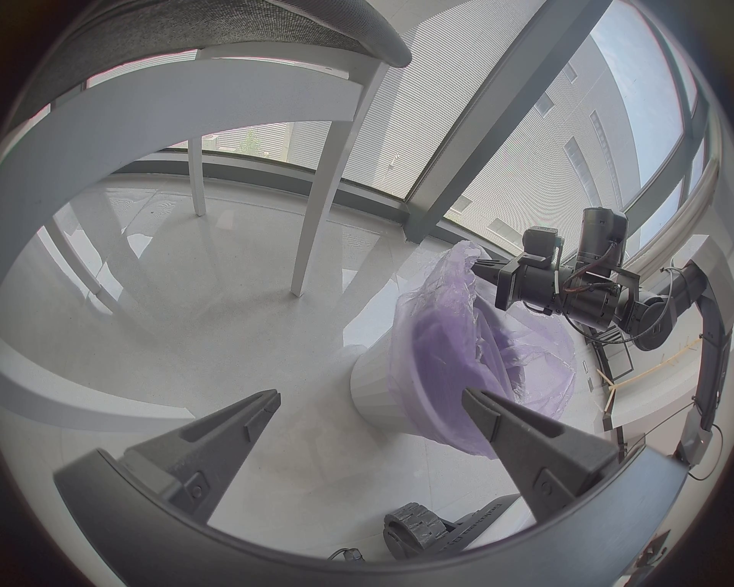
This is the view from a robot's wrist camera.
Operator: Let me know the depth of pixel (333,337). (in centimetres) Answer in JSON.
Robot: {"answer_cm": 40.8}
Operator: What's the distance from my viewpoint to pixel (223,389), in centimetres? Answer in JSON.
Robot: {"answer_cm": 27.2}
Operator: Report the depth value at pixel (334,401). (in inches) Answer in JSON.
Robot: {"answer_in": 13.4}
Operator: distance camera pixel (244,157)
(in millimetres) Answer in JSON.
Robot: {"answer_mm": 506}
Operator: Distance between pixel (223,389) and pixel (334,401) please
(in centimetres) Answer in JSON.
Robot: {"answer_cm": 20.0}
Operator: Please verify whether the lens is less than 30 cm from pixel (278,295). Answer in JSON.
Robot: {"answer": false}
